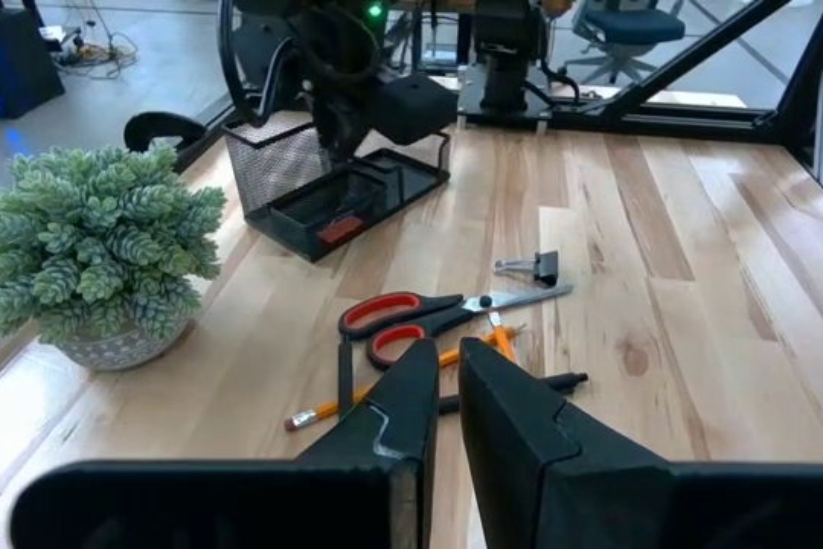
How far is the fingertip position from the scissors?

273 millimetres

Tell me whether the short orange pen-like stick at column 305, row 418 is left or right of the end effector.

left

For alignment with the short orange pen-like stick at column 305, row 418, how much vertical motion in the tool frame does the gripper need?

down 135 millimetres

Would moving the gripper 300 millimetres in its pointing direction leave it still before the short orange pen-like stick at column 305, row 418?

no

